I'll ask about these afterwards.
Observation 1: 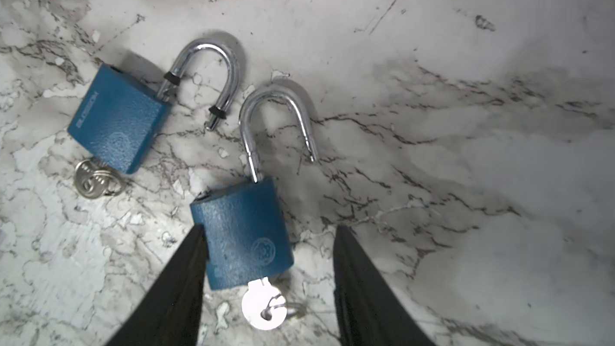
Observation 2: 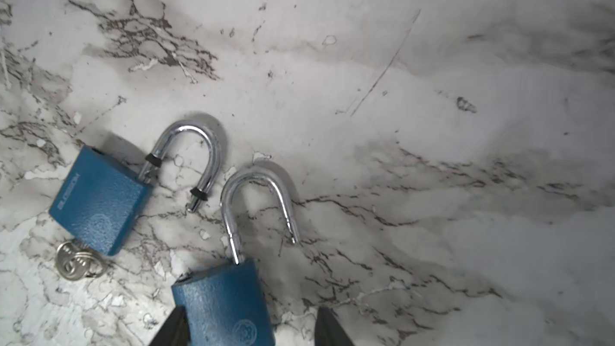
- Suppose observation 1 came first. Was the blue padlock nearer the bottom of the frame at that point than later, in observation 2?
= no
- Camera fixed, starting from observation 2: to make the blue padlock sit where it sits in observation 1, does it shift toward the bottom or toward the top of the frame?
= toward the top
